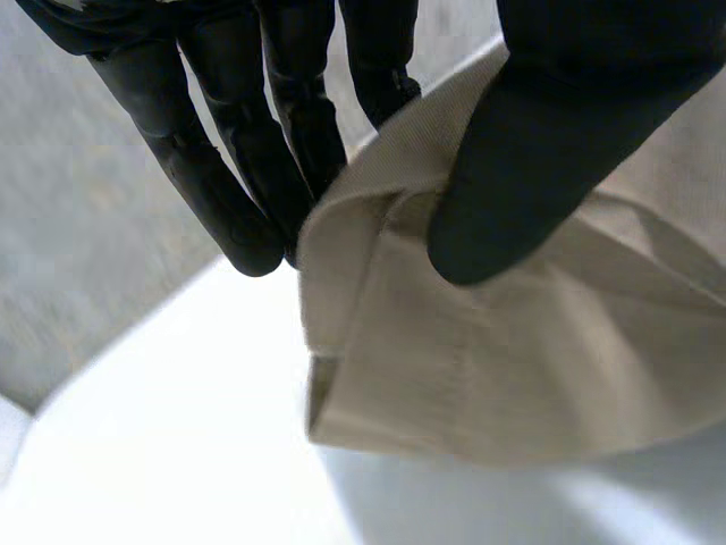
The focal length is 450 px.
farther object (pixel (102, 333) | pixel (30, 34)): pixel (102, 333)
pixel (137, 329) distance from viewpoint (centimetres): 57.2
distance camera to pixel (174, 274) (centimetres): 59.1
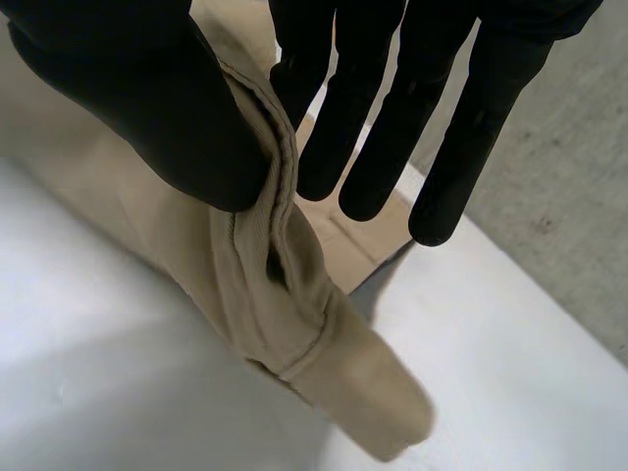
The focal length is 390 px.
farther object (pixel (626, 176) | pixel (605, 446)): pixel (626, 176)
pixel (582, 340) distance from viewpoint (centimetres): 53.5
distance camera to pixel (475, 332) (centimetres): 44.1
